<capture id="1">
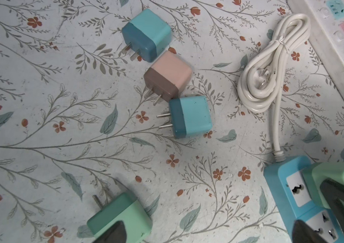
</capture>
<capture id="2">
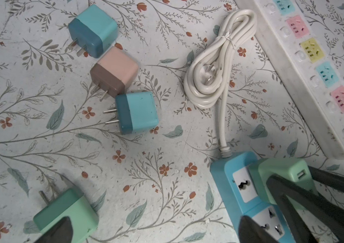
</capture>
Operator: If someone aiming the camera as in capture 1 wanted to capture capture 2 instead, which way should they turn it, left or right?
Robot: right
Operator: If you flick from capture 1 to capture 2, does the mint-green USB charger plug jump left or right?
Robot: left
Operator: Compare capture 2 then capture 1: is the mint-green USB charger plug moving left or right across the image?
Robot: right
